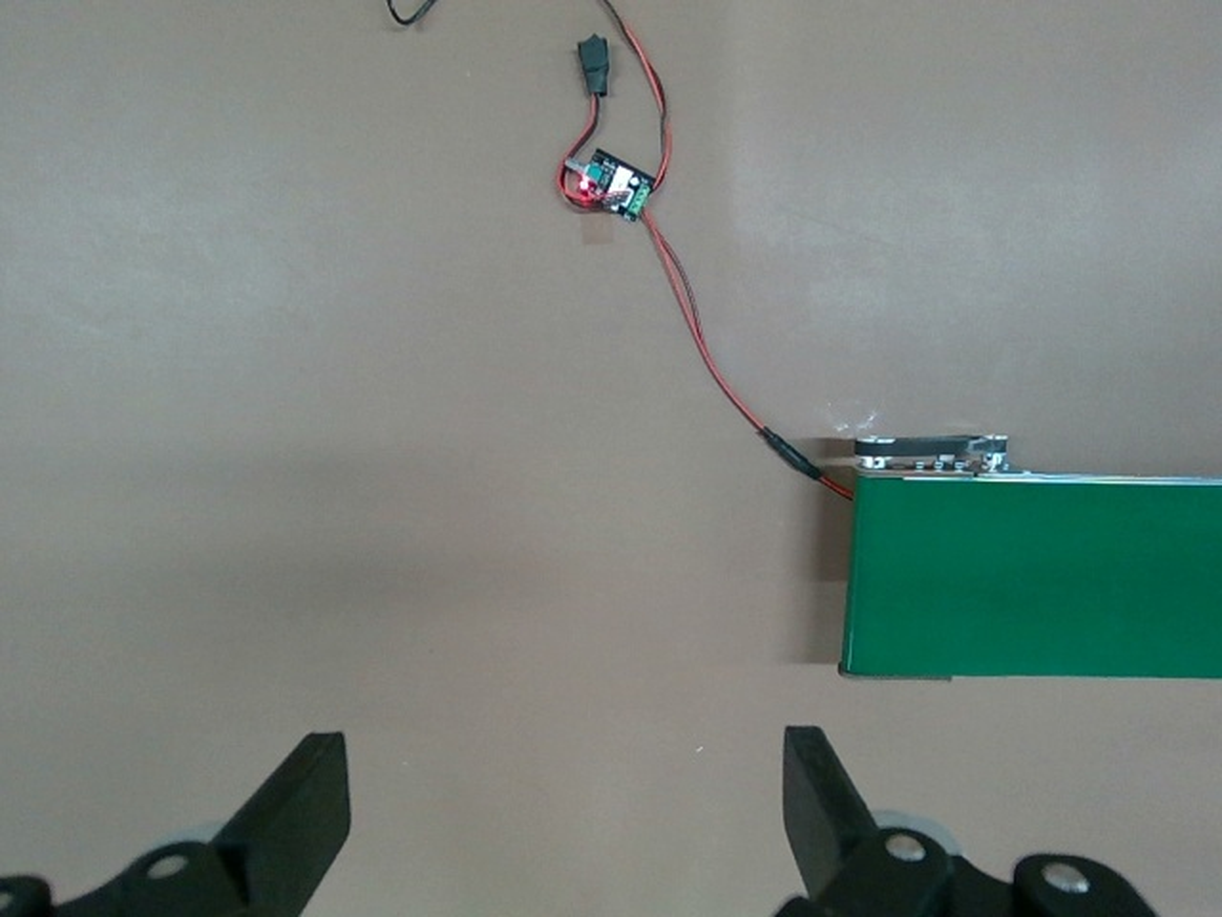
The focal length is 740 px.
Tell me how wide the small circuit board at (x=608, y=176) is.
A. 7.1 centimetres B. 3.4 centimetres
B
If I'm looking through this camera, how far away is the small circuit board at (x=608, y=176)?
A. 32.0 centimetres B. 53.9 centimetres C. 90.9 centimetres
B
